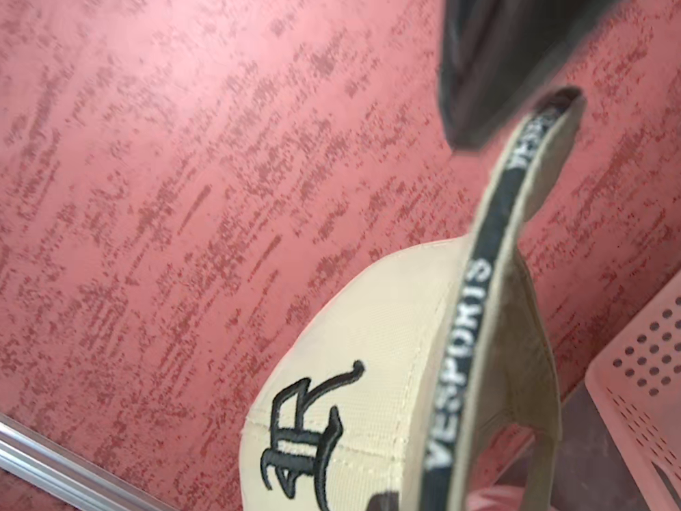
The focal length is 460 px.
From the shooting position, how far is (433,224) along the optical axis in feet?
1.66

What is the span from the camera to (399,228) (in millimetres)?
510

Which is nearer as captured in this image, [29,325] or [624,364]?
[624,364]

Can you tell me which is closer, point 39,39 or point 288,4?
point 288,4

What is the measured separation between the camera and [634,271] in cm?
49.8

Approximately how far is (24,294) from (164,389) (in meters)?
0.18

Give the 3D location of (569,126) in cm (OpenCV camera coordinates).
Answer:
(4.7, -2.5, 8.8)

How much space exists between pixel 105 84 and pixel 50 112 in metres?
0.06

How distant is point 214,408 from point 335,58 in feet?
1.35

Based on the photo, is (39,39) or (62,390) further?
(62,390)

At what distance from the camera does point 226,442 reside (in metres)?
0.61

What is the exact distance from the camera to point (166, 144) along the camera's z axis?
509mm

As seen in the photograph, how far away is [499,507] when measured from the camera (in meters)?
0.41

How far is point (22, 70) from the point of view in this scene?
0.50 m

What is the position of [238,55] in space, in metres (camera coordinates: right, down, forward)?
(-0.096, -0.186, 0.475)

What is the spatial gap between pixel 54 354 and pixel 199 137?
0.30 m

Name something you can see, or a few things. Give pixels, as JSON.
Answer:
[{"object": "back strap", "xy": [535, 483]}]

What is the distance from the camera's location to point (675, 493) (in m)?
0.31
